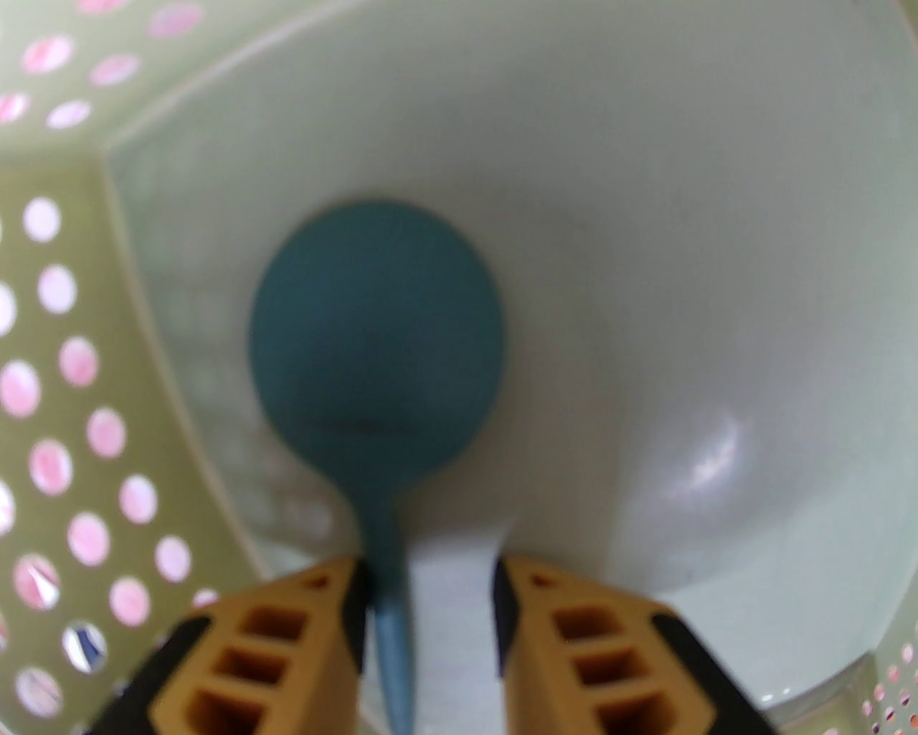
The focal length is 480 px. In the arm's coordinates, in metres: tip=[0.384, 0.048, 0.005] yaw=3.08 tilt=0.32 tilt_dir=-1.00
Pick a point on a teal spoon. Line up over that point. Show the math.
Teal spoon: at (376, 338)
Going straight down, the gripper lands at: (442, 581)
Gap right in the image ~ -0.008 m
Gap up in the image ~ 0.053 m
Image right, in the arm's axes = (cos(yaw), sin(yaw)) = (cos(3.08), sin(3.08)) = (-0.998, 0.062)
Image up, in the arm's axes = (-sin(yaw), cos(yaw)) = (-0.062, -0.998)
Move = gap right * image right + gap up * image up = -0.008 * (-0.998, 0.062) + 0.053 * (-0.062, -0.998) = (0.005, -0.053) m
Goal = tip + move = (0.384, 0.048) + (0.005, -0.053) = (0.389, -0.005) m
Distance to move = sqrt(0.005**2 + (-0.053)**2) = 0.053 m
Lined up to begin with (within 0.02 m)? 0.053 >= 0.02, so no
